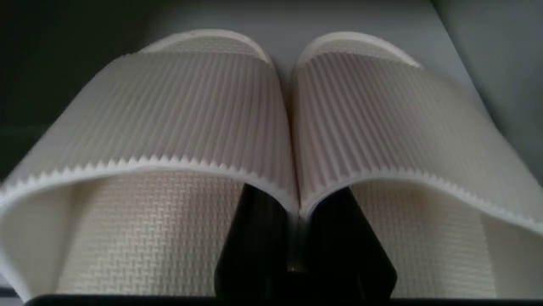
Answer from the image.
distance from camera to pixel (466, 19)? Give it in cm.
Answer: about 21 cm
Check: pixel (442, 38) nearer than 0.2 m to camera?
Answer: no
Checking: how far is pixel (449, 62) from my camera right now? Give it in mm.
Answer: about 225 mm
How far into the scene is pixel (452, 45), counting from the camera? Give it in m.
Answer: about 0.24 m
